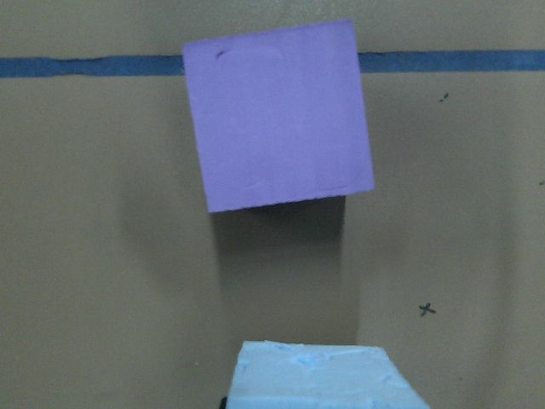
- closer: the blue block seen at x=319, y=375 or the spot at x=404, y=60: the blue block seen at x=319, y=375
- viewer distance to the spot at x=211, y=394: 20.6 centimetres
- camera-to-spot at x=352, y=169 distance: 13.7 centimetres
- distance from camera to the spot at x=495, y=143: 19.4 centimetres
